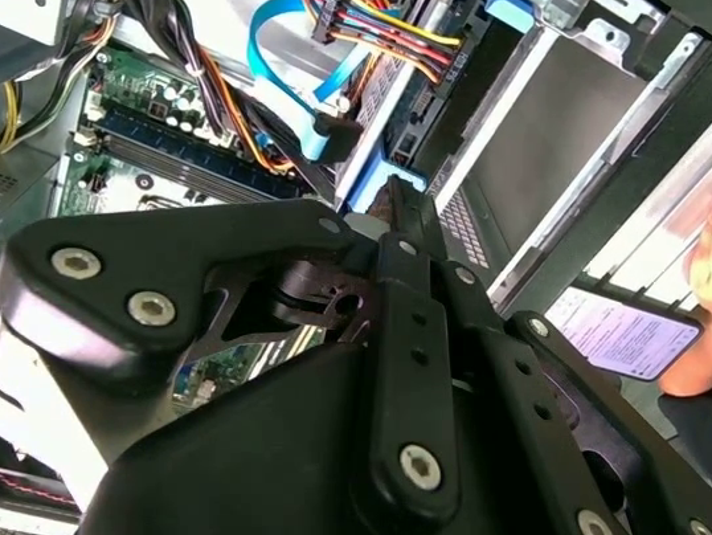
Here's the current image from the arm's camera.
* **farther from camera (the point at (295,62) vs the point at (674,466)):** point at (295,62)
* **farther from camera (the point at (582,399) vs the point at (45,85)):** point at (45,85)
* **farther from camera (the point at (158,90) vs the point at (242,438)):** point at (158,90)
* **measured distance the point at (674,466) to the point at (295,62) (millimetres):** 310
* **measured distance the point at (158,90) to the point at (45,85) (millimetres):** 72
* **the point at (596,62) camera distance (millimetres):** 251
